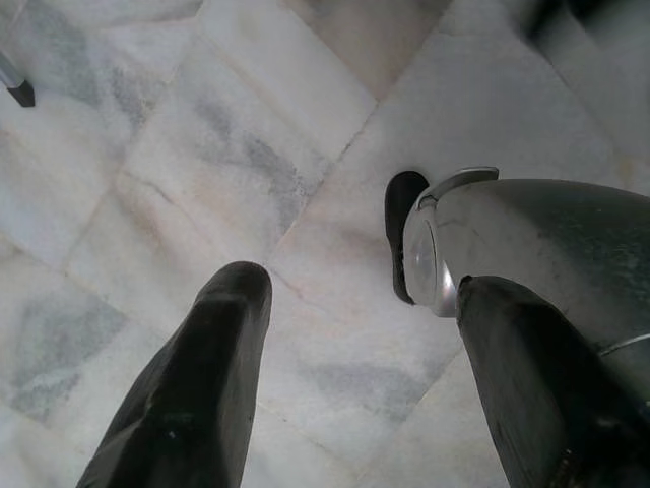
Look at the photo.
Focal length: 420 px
How far does the spot at [143, 323] lie from the point of view of this shot (millimetres)? -> 664 mm
Tell me how far it is between the spot at [343, 341] and the spot at [263, 75]. Give it in millimetres. -> 416 mm
Depth reading at the spot at [103, 42] (millimetres)? -> 618 mm
What's the camera depth reading for the spot at [263, 75] (millimetres)? -> 605 mm
In three-dimensional space, how far apart are the spot at [47, 434] and the spot at [103, 42] (millimetres)? -> 646 mm
Report the point-to-point distance between the spot at [134, 218] and the spot at [209, 139]. Give it in millimetres. -> 172 mm
